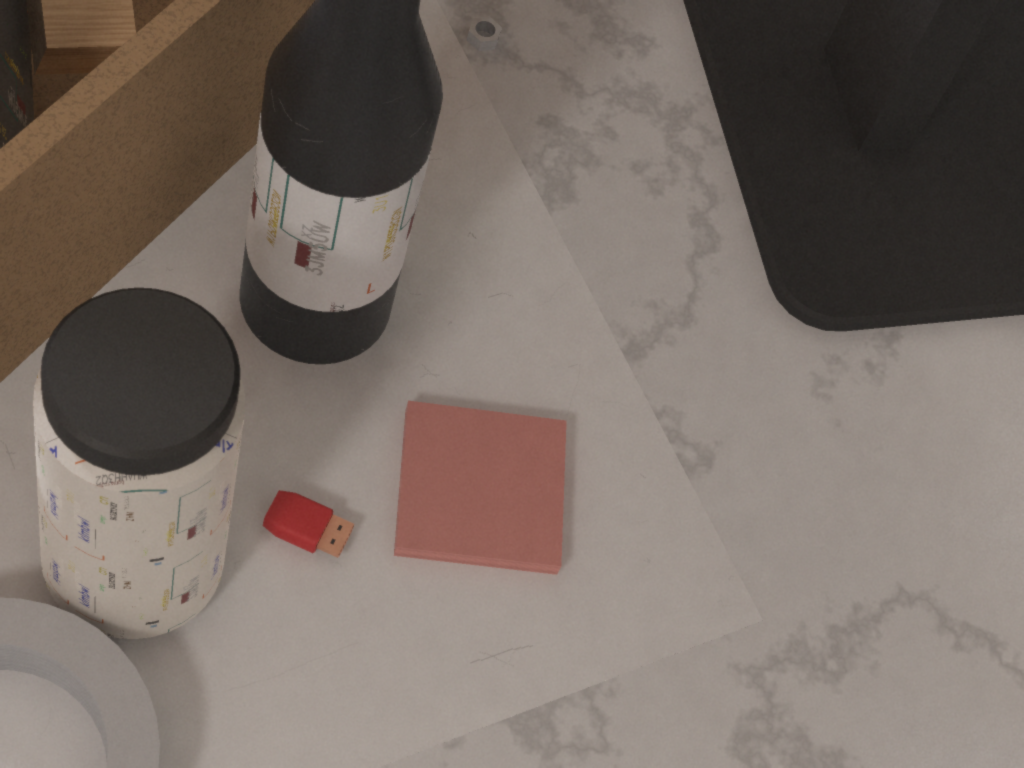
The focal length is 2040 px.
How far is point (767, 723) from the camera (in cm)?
75.3
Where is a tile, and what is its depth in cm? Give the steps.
Position in the image: (481, 488)
Edge pixels: (400, 478), (563, 497)
Size in the image = √((563 - 400)² + (497 - 478)²) = 164 px
True size ≈ 6.2 cm
Distance = focal length · true size / size in the image = 2040 · 6.2 / 164 = 77.1 cm
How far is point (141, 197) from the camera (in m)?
0.768
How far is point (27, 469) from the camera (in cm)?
74.9
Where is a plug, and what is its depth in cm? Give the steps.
Position in the image: (307, 524)
Edge pixels: (270, 507), (346, 542)
Size in the image = √((346 - 270)² + (542 - 507)²) = 84 px
True size ≈ 3.1 cm
Distance = focal length · true size / size in the image = 2040 · 3.1 / 84 = 75.3 cm
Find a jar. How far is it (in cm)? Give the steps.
Position in the image: (136, 459)
Edge pixels: (36, 463), (237, 463)
Size in the image = 237 - 36 = 201 px
True size ≈ 6.2 cm
Distance = focal length · true size / size in the image = 2040 · 6.2 / 201 = 62.9 cm
